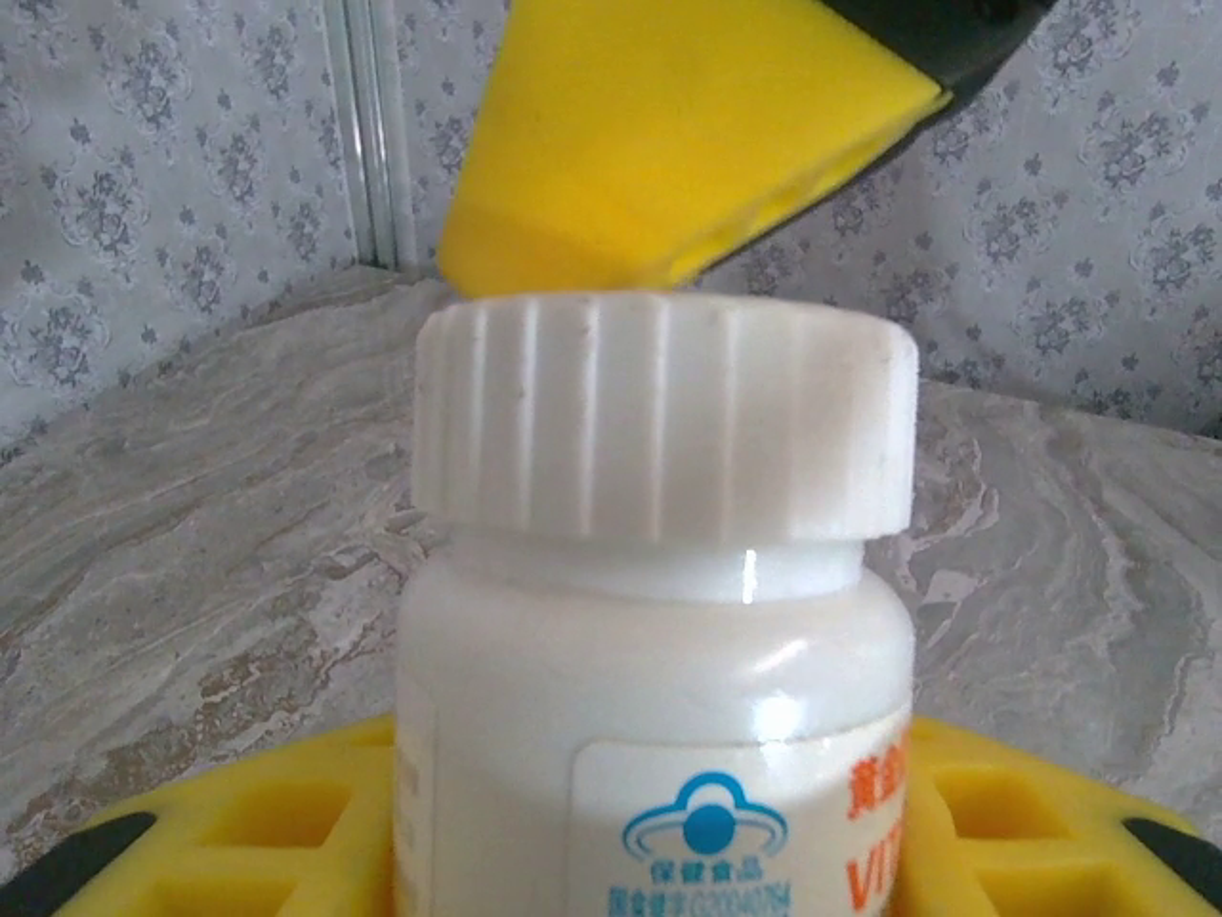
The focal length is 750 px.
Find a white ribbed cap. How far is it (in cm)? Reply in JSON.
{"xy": [676, 419], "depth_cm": 4.5}
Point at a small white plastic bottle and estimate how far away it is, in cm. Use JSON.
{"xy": [655, 654], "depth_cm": 4.6}
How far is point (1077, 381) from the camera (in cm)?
59.5
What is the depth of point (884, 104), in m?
0.092
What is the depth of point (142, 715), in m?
0.290
